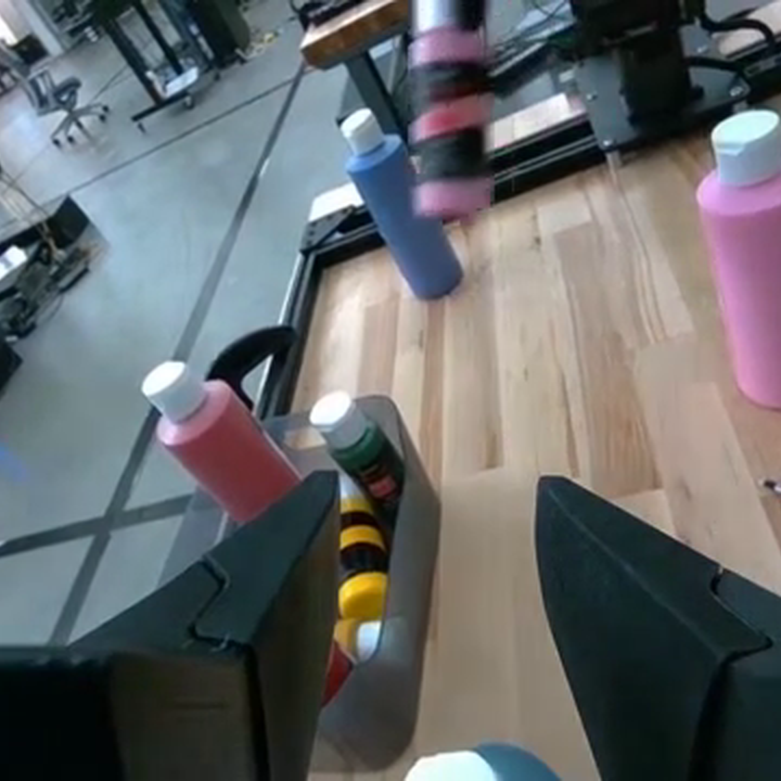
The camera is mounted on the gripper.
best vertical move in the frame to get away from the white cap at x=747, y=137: down
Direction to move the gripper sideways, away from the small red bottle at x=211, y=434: right.
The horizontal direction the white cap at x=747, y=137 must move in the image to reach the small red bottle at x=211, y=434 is left.
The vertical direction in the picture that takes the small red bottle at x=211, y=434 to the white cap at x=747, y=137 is up.
